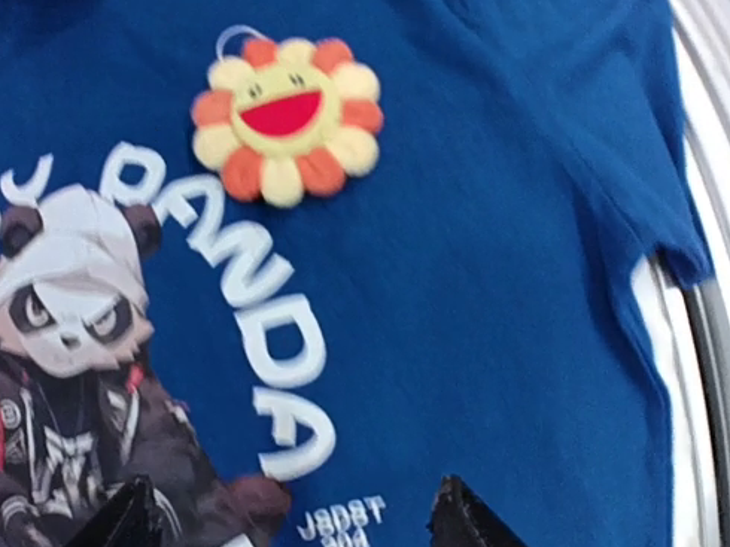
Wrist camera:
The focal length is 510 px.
How would you describe where the royal blue panda T-shirt at pixel (273, 219) is, relative to the fingers, on all three gripper axes in cm? Roughly is fine. Positive means right and down and forward. Answer: -1, -2, +11
